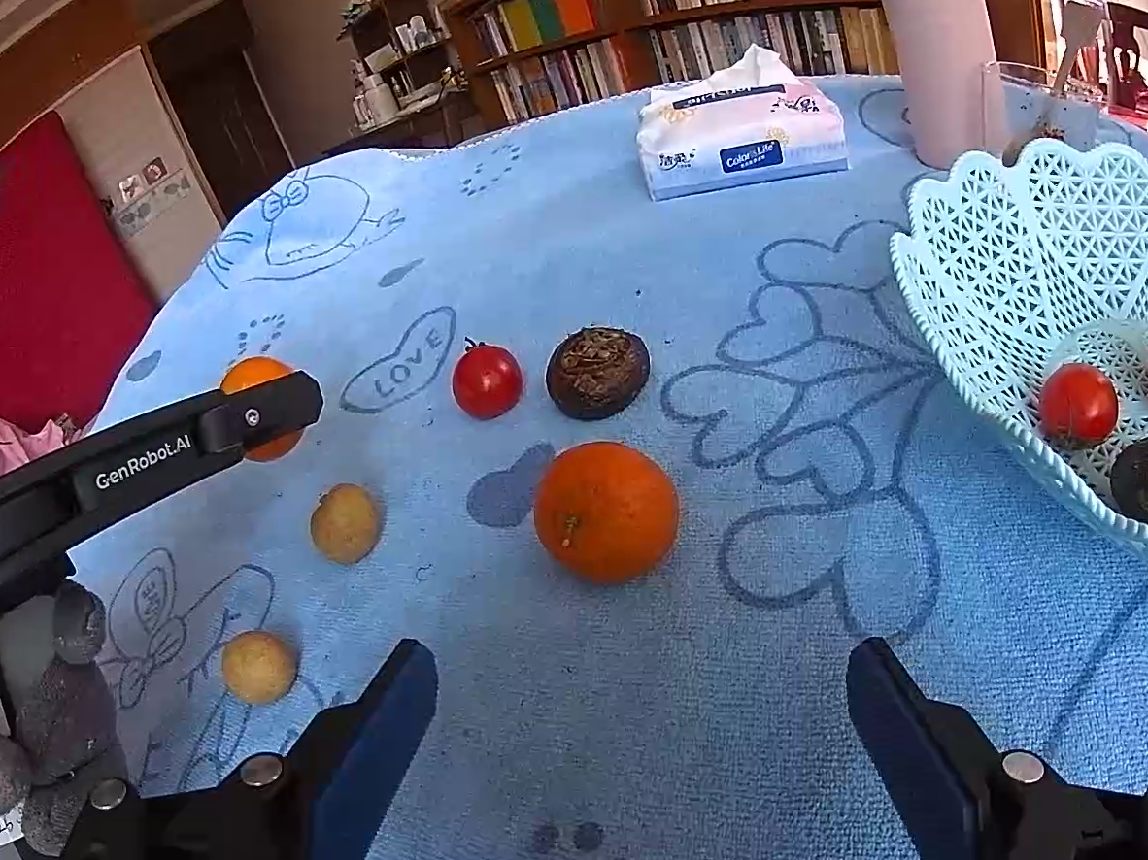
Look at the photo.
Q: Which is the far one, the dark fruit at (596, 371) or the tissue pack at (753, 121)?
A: tissue pack
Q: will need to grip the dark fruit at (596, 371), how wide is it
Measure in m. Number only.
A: 0.037
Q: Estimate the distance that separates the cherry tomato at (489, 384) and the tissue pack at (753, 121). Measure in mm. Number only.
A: 229
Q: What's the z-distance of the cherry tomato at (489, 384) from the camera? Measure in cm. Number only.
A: 22.5
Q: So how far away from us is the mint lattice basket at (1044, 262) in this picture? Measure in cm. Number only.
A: 18.4
